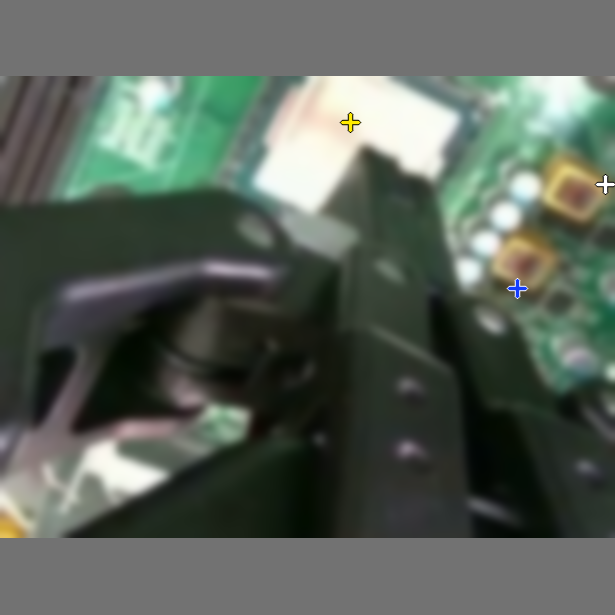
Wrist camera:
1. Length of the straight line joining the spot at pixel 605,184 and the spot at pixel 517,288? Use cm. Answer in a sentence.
The distance separating the spot at pixel 605,184 and the spot at pixel 517,288 is roughly 3.2 centimeters.
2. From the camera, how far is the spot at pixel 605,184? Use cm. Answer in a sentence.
The photo places the spot at pixel 605,184 at a depth of 17.9 centimeters.
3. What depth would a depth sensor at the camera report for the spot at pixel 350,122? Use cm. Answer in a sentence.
In camera coordinates, the spot at pixel 350,122 has a depth of 17.6 centimeters.
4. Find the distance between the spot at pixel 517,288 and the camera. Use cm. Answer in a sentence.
Judging by eye, the spot at pixel 517,288 is 20.1 centimeters from the camera.
